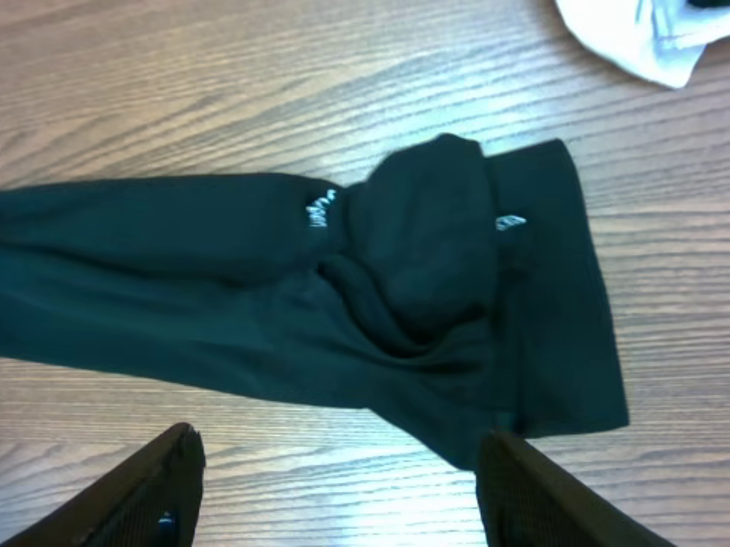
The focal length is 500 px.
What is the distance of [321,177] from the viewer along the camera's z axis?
1.201 ft

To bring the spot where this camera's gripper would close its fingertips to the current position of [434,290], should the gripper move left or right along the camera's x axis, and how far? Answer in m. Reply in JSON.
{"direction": "right", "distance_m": 0.051}

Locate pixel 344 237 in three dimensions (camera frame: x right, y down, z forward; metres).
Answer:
(-0.015, -0.025, 0.351)

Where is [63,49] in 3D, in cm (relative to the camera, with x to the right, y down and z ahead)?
(-25.2, -18.8, 39.4)

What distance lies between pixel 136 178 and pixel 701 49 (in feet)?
1.315

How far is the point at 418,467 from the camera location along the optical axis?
37.6cm

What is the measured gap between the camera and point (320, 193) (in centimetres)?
35.7

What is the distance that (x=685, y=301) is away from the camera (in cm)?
33.1

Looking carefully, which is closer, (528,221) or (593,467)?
(528,221)

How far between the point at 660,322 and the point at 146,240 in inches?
15.00

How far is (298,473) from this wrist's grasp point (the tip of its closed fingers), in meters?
0.330

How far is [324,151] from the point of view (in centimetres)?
36.4

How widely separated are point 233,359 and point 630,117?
324 millimetres

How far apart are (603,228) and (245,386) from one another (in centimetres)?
28.2

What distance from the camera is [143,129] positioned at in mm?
389

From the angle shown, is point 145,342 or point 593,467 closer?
point 593,467

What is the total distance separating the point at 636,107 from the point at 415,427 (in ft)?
0.847

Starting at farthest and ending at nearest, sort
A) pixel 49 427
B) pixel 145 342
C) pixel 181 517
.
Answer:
pixel 49 427, pixel 145 342, pixel 181 517

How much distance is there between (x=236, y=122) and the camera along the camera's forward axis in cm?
37.4

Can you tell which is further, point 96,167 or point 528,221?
point 96,167

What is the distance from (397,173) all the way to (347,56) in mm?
95

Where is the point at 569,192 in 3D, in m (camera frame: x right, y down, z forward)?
(0.131, -0.053, 0.325)

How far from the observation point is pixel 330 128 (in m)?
0.361

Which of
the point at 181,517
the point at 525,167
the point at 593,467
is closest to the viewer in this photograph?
the point at 181,517

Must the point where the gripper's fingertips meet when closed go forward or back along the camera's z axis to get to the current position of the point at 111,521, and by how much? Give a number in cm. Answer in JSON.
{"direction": "back", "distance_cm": 3.5}

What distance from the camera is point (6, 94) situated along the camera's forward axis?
409 millimetres

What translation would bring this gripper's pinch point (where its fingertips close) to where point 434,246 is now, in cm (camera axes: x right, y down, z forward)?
(5.0, -5.2, 23.3)
